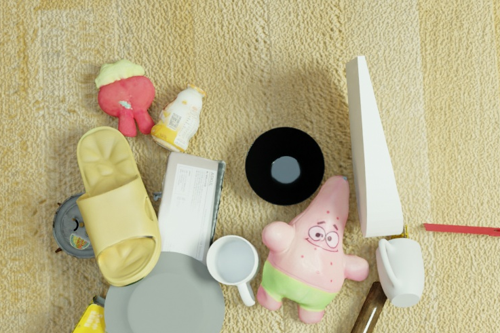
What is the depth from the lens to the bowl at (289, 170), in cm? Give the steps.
Edges: (245, 166), (325, 166)
True size across the line of sight ~ 12.7 cm
Apparent size = 325 - 245 = 80 px
Focal length ~ 620 px
Depth = focal length * true size / apparent size = 620 * 12.7 / 80 = 98.4 cm
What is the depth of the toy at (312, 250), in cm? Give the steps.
Edges: (320, 187), (320, 320)
True size across the line of sight ~ 20.4 cm
Apparent size = 320 - 187 = 133 px
Depth = focal length * true size / apparent size = 620 * 20.4 / 133 = 95.1 cm
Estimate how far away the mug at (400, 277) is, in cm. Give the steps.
Edges: (397, 238), (405, 307)
True size across the line of sight ~ 10.6 cm
Apparent size = sqrt((405 - 397)**2 + (307 - 238)**2) = 69 px
Depth = focal length * true size / apparent size = 620 * 10.6 / 69 = 95.2 cm
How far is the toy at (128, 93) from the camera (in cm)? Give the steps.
Edges: (124, 59), (125, 136)
True size across the line of sight ~ 12.3 cm
Apparent size = sqrt((125 - 124)**2 + (136 - 59)**2) = 77 px
Depth = focal length * true size / apparent size = 620 * 12.3 / 77 = 99.0 cm
